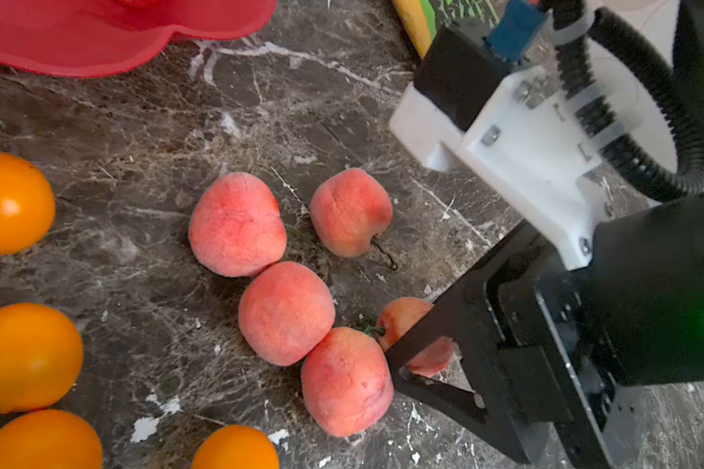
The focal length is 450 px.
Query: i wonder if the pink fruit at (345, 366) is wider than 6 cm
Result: Nope
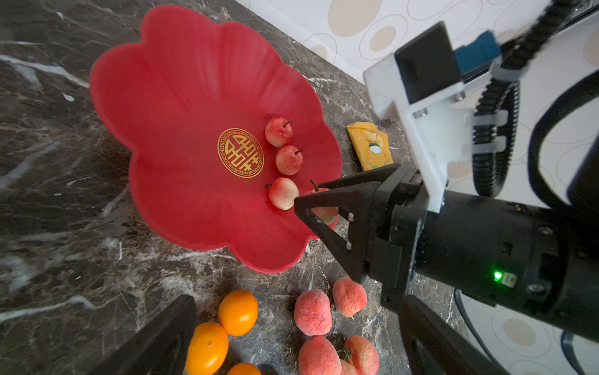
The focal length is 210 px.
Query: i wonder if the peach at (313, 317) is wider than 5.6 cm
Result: Nope
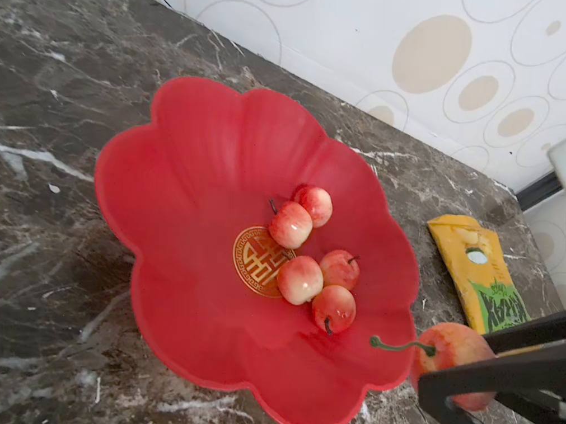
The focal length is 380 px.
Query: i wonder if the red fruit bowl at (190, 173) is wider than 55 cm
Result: Nope
